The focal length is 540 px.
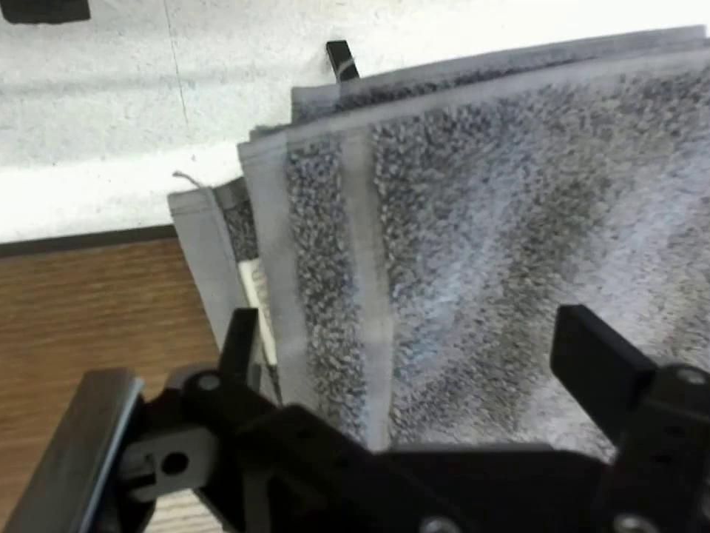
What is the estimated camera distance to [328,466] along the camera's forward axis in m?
0.08

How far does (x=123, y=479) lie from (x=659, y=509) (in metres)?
0.08

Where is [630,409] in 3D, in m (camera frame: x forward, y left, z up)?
(0.131, -0.064, -0.033)

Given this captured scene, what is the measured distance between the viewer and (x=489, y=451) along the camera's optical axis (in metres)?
0.10

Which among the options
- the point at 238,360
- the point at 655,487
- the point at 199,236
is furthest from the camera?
the point at 199,236

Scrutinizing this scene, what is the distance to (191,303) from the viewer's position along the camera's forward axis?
0.584ft

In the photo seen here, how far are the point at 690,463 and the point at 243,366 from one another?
8.5 centimetres

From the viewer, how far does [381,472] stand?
0.260 feet

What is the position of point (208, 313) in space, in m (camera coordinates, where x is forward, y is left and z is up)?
(0.176, 0.048, -0.016)

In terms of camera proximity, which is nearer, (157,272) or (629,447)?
(629,447)

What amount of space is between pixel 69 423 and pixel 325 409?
3.88 inches

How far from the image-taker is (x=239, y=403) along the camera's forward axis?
4.13 inches

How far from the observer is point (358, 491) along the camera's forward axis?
0.08 metres

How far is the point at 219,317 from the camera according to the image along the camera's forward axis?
177 mm

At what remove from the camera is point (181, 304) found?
0.581 ft

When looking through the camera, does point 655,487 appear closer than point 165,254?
Yes

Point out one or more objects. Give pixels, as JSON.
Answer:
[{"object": "folded gray terry towel", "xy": [510, 214]}, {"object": "narrow white strip", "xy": [258, 286]}]

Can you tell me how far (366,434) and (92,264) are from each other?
0.354 feet
